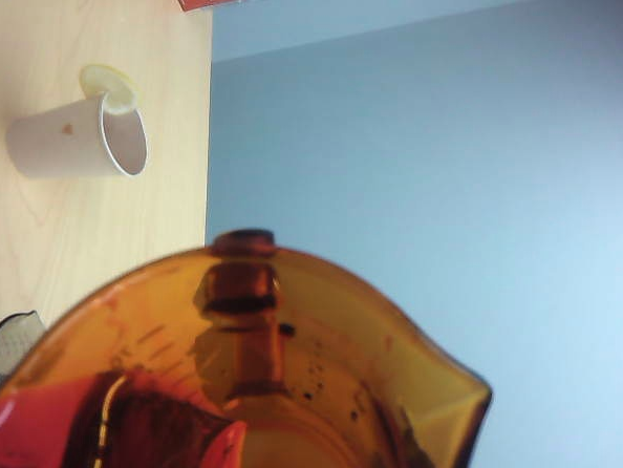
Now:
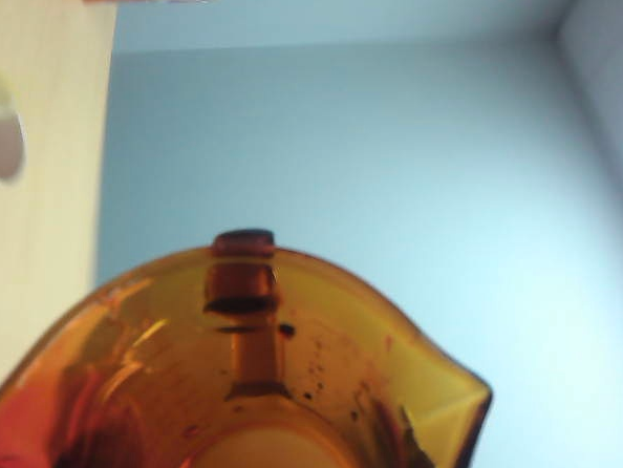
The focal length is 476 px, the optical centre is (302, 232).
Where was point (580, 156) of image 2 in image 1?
out of view
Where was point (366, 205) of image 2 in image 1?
[470, 185]
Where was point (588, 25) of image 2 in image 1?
out of view
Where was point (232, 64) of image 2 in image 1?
[321, 56]
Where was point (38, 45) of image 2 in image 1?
[148, 52]
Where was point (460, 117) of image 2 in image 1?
[573, 81]
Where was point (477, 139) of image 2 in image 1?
[595, 103]
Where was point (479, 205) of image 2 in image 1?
[602, 176]
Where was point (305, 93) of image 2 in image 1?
[397, 76]
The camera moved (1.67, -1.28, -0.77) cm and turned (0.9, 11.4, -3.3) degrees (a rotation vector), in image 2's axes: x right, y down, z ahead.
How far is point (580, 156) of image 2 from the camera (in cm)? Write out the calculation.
Same point in image 1: out of view, so can't triangulate
Depth ≈ 216.4 cm
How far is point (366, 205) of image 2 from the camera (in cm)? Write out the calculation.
Same point in image 1: (470, 185)
Lens distortion: small
With the camera's turn undone = (470, 185) rotated by (-0.9, -11.4, 3.3) degrees = (371, 201)
Disparity in x = 371 − 366 = 5 px, too small to triangulate
Depth ≈ 199.2 cm
